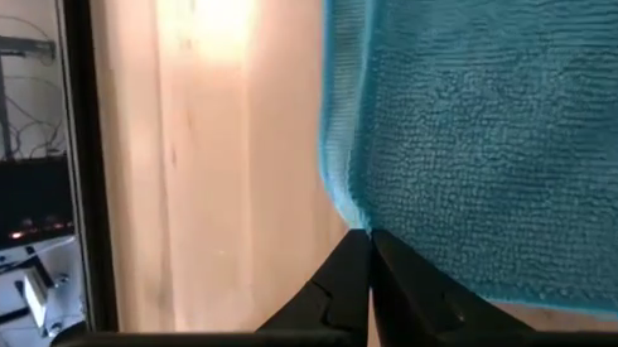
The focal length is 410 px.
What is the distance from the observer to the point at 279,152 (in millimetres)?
206

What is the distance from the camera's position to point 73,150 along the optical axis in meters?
0.34

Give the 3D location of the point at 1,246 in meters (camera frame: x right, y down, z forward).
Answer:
(-1.730, 0.414, 2.404)

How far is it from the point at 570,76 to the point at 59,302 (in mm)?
3771

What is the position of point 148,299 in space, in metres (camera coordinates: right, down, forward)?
(-0.123, 0.097, 0.321)

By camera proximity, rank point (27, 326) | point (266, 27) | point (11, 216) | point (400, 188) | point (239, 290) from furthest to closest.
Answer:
point (27, 326) > point (11, 216) > point (239, 290) > point (266, 27) > point (400, 188)

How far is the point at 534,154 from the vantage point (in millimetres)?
122

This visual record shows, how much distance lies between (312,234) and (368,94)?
0.08 metres

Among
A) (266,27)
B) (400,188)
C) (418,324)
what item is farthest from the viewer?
(266,27)

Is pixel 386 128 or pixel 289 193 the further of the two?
pixel 289 193

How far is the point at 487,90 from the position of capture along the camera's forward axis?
13.0 cm

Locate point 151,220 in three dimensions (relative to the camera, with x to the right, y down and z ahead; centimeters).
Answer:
(-11.2, 3.4, 30.1)

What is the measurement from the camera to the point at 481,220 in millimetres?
134

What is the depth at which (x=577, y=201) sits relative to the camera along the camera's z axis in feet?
0.39

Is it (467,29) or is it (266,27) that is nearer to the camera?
(467,29)

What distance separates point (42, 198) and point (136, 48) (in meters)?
2.66

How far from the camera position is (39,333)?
329.0 centimetres

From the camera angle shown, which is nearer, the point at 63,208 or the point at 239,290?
the point at 239,290

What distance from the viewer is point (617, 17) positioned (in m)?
0.11

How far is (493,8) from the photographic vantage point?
0.417 ft

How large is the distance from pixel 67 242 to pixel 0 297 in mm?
1112

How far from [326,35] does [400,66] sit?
3.9cm

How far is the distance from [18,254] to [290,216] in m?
3.69
